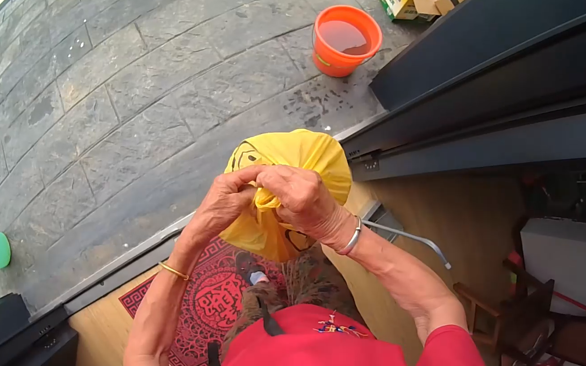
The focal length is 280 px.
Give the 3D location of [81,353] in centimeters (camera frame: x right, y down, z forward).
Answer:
(-123.1, 95.6, 102.3)

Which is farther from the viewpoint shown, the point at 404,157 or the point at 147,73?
the point at 147,73

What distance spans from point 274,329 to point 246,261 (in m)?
0.825

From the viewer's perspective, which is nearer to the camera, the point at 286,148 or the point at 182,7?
the point at 286,148

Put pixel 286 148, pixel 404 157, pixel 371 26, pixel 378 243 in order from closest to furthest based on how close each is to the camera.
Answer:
pixel 378 243 < pixel 286 148 < pixel 404 157 < pixel 371 26

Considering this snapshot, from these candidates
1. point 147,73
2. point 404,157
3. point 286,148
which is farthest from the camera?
point 147,73

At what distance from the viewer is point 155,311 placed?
0.300 m

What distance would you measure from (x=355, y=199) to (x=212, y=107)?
0.811 meters

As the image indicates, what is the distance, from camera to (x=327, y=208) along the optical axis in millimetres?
340

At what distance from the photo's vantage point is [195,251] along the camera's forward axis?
1.121 feet

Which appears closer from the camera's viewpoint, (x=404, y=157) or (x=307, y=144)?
(x=307, y=144)

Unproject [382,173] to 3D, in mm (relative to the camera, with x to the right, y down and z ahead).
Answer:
(348, -40, 1042)

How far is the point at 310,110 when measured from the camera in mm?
1310

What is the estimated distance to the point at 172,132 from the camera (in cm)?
121.4

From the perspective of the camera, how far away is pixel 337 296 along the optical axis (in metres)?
0.564

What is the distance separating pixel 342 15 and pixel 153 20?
104.5 centimetres

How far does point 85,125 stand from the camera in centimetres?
115.2

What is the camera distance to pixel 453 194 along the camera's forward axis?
4.476 ft

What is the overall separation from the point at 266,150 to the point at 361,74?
1163mm

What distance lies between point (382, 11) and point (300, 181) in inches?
66.00

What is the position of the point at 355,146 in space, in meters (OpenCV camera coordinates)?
(0.238, -0.141, 1.040)

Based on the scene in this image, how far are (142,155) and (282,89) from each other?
2.457 feet

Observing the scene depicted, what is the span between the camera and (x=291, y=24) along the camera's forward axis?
4.441 feet
